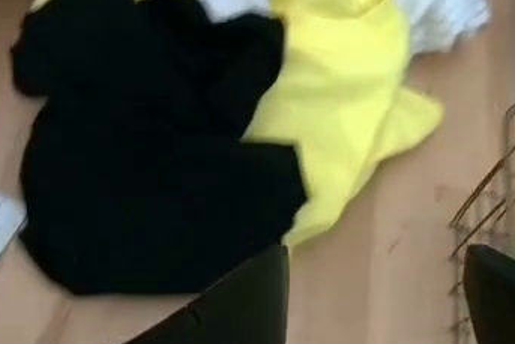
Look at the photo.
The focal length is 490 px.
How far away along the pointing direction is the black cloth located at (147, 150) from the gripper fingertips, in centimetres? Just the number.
14.4
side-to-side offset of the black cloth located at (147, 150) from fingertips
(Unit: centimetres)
left by 10.4
